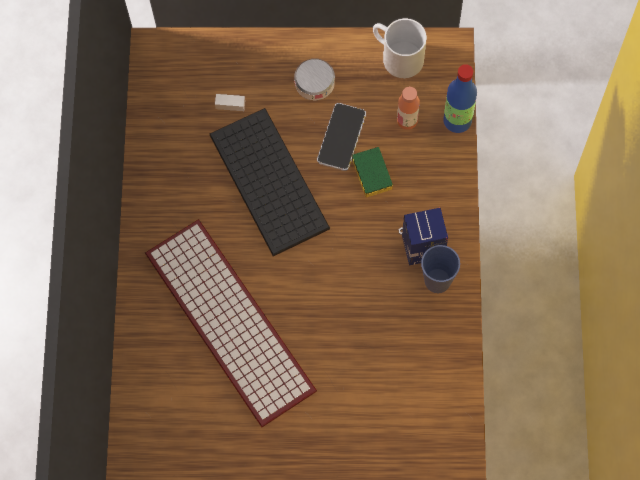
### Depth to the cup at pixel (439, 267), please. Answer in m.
Along the camera's viewing axis, the cup at pixel (439, 267) is 3.10 metres out.

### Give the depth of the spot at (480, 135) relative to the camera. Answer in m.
The spot at (480, 135) sits 4.16 metres from the camera.

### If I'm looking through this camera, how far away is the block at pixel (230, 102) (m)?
The estimated depth of the block at pixel (230, 102) from the camera is 3.22 metres.

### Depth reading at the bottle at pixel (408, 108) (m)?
The z-distance from the camera to the bottle at pixel (408, 108) is 3.13 metres.

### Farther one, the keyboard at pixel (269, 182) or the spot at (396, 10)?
Looking at the keyboard at pixel (269, 182) and the spot at (396, 10), the one further back is the spot at (396, 10).

